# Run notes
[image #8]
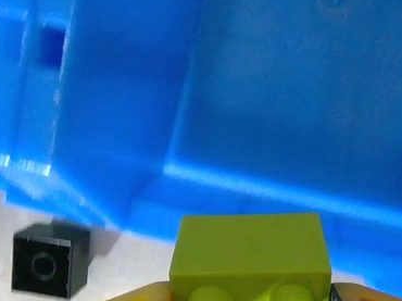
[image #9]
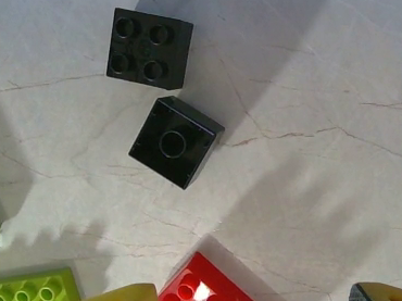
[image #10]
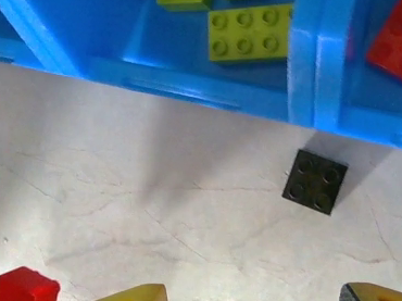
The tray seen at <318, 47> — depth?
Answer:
6.5 in.
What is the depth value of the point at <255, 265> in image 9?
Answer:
8.8 in.
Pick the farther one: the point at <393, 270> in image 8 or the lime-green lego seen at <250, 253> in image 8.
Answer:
The point at <393, 270> in image 8.
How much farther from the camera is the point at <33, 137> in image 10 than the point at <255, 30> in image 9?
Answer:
5.9 in.
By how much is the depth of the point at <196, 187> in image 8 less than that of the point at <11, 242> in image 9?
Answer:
2.2 in.
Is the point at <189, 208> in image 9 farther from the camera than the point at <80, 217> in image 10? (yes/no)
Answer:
No.
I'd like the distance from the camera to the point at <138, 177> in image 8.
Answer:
7.1 in.
